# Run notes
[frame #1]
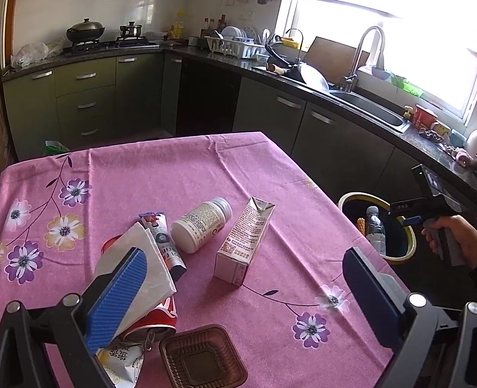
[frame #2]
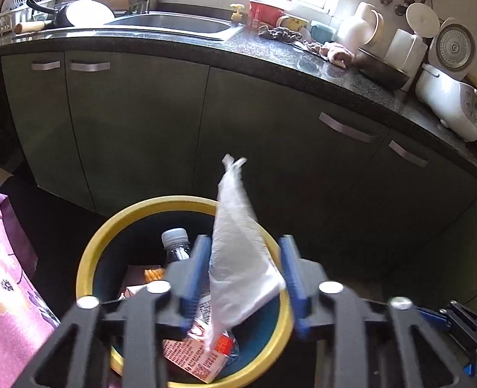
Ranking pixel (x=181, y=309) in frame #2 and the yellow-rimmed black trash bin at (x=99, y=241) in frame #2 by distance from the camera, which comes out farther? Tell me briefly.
Probably the yellow-rimmed black trash bin at (x=99, y=241) in frame #2.
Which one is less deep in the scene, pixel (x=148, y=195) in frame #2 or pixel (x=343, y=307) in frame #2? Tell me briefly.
Pixel (x=343, y=307) in frame #2, I think.
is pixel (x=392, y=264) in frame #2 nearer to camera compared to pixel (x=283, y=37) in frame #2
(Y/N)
N.
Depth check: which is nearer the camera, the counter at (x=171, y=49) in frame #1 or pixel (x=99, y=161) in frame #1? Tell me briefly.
Pixel (x=99, y=161) in frame #1.
